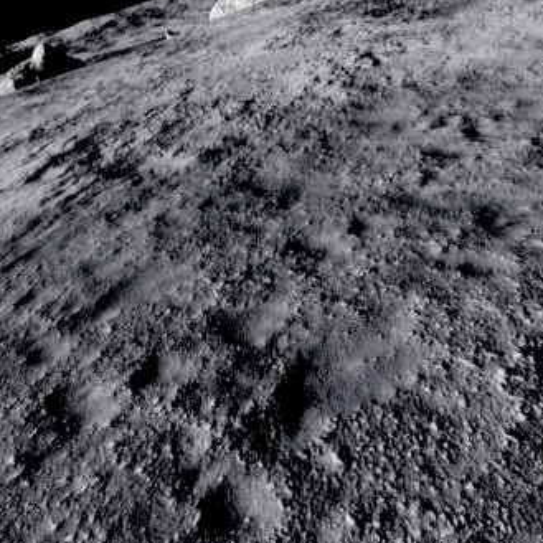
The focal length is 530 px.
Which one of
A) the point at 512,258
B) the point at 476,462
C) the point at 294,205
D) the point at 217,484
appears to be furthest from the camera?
the point at 294,205

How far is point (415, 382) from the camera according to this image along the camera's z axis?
16.7ft

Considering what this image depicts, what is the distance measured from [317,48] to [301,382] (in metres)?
25.2

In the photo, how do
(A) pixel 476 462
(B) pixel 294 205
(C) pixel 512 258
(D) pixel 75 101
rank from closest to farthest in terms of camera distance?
(A) pixel 476 462 → (C) pixel 512 258 → (B) pixel 294 205 → (D) pixel 75 101

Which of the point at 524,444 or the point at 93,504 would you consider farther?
the point at 93,504

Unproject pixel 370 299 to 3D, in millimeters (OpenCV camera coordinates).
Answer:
(1189, 311, 6525)

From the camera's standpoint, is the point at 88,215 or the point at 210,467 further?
the point at 88,215

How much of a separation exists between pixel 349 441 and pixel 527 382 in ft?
5.38

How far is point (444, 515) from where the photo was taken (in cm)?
386

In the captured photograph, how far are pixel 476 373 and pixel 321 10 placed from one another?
46491mm

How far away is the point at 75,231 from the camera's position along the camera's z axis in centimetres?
1201

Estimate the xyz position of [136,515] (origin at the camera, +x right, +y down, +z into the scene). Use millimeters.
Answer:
(-1106, 1953, 4432)

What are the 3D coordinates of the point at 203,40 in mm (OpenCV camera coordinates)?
(-7343, -24994, 54539)

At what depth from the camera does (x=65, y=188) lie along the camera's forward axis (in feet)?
53.6

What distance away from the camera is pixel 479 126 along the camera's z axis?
11.3 meters

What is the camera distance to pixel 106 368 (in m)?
6.55

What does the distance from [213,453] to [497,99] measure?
11.1m

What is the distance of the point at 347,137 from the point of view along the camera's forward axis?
1312 centimetres

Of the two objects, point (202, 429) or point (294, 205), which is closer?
point (202, 429)

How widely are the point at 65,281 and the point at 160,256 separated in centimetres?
180

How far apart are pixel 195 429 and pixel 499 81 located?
492 inches

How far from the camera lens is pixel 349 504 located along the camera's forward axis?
4101mm

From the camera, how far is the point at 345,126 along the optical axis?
46.1 ft
